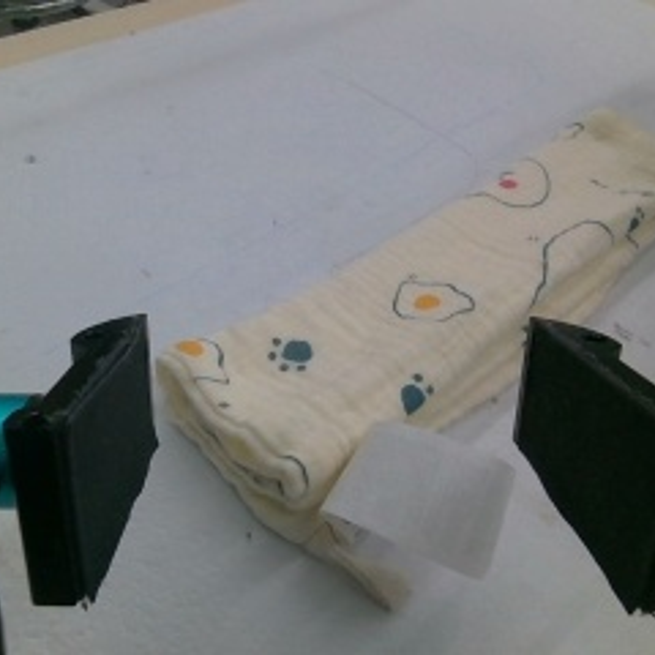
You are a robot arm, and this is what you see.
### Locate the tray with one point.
The camera can't see the tray from here.

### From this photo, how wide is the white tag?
I'd say 1.6 in.

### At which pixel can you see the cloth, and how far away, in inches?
[438, 315], 8.3 in

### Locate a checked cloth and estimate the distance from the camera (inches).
I don't see any checked cloth in this image.

